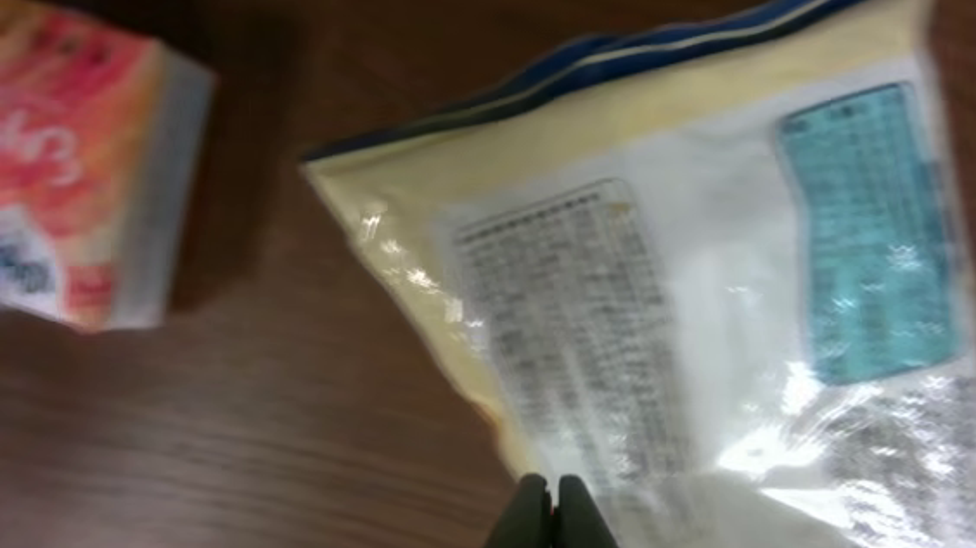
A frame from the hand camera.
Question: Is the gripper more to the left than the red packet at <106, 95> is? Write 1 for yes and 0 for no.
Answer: 0

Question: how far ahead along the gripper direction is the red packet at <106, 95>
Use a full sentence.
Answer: The approach-axis offset between the TCP and the red packet at <106, 95> is 0.068 m.

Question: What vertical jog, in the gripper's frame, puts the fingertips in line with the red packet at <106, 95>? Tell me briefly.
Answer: It's 0.060 m up in the gripper's frame.

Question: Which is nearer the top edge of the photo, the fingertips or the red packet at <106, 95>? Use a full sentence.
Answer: The red packet at <106, 95> is closer to the top edge than the fingertips.

